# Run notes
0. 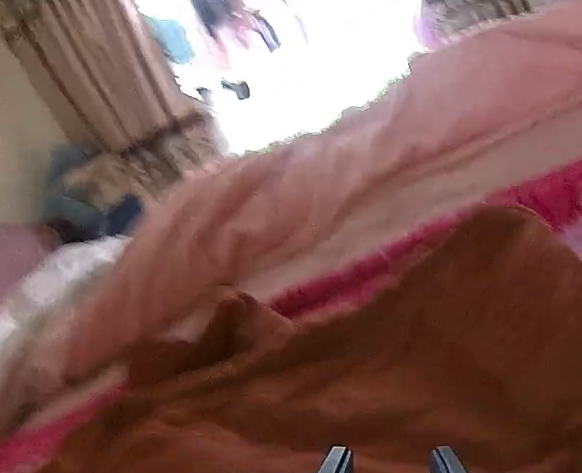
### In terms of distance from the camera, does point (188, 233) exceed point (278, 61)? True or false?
False.

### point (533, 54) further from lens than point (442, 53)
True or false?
False.

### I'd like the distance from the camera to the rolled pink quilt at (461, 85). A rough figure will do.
0.8 m.

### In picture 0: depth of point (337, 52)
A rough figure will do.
3.0 m.

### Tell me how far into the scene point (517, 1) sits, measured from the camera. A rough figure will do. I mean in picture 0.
2.2 m.

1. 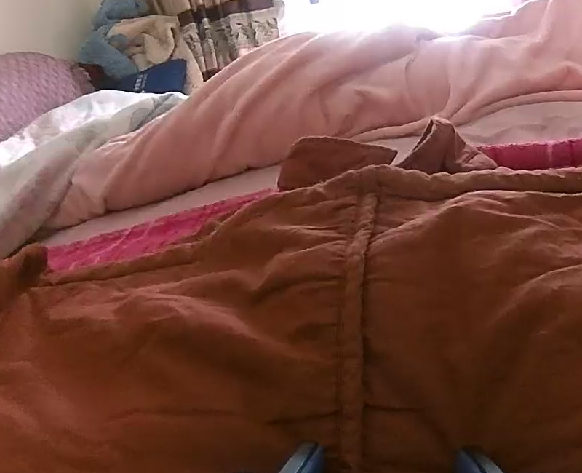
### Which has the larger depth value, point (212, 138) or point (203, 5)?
Point (203, 5).

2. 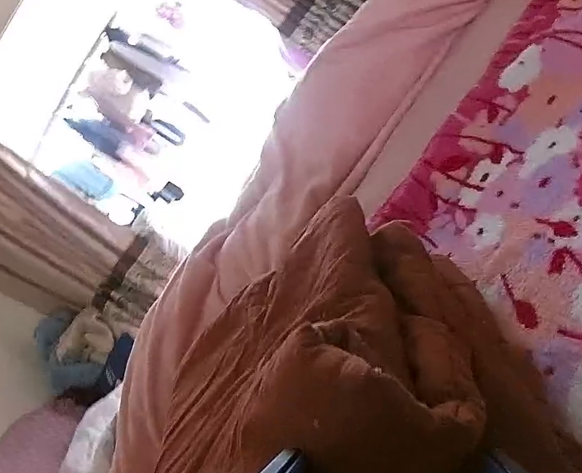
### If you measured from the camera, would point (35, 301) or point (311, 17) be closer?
Point (311, 17).

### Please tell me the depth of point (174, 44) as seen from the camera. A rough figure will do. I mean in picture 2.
2.9 m.

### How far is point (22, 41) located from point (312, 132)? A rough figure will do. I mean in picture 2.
2.5 m.

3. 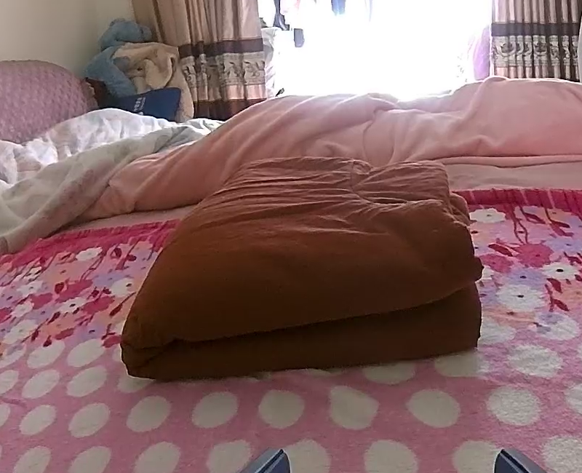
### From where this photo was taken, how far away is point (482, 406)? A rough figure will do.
0.3 m.

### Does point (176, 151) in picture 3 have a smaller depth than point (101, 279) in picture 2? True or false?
True.

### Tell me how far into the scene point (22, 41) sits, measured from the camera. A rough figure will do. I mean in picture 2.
2.6 m.

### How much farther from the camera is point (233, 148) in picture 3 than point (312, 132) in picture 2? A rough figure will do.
0.2 m.

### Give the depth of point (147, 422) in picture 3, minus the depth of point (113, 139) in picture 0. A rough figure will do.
-2.2 m.

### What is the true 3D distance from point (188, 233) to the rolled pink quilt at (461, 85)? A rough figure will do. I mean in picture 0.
0.5 m.

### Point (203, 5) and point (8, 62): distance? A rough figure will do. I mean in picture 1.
0.9 m.

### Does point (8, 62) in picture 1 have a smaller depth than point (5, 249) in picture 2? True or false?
True.

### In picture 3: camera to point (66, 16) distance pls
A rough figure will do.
2.5 m.

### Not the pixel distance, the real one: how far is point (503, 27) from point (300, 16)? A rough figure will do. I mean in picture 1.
2.0 m.

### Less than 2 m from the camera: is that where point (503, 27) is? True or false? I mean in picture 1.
True.

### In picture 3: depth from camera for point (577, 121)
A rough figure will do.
1.0 m.

